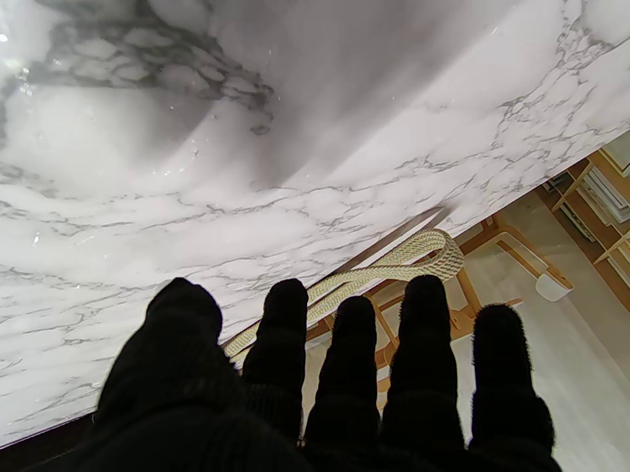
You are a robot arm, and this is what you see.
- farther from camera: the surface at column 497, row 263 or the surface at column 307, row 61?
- the surface at column 497, row 263
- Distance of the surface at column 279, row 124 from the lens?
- 5.6 in
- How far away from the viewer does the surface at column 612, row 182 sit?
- 23.4 in
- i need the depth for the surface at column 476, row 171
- 11.3 in
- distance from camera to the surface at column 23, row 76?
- 3.6 in
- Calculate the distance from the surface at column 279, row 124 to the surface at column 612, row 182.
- 27.7 in
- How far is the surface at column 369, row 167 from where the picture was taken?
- 8.0 in
